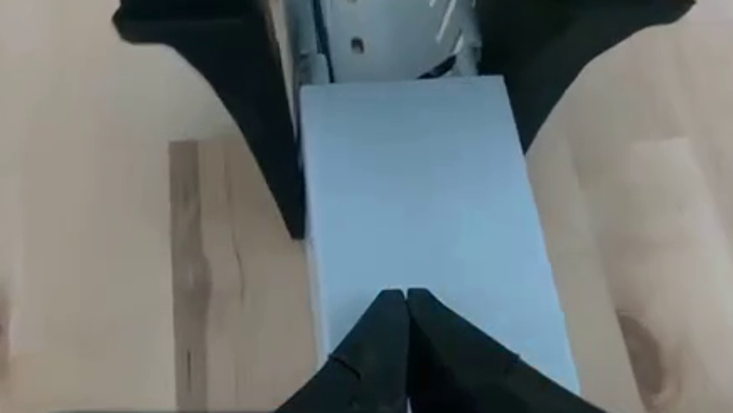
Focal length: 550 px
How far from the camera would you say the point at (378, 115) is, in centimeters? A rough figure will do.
12 centimeters or so.
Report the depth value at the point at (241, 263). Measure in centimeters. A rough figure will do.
Depth: 14 centimeters.
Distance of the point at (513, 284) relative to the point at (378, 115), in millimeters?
46 millimeters
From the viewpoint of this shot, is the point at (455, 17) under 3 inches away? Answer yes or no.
no
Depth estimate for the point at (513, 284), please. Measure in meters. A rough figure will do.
Approximately 0.11 meters.
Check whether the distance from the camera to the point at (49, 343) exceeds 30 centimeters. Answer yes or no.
no
